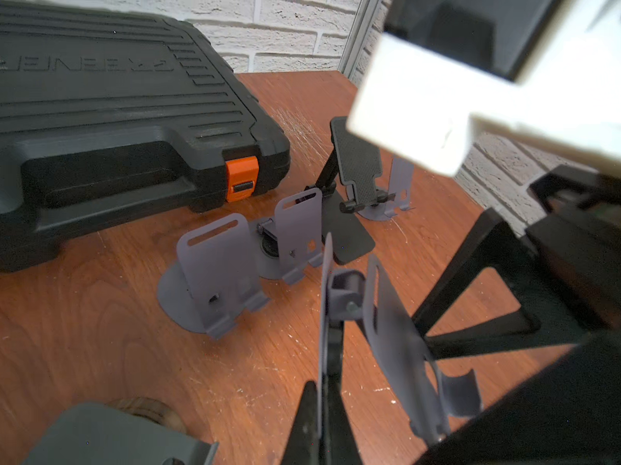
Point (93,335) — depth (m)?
0.219
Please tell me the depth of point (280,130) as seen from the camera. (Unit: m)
0.316
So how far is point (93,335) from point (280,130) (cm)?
25.7
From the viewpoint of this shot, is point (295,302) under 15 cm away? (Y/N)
N.
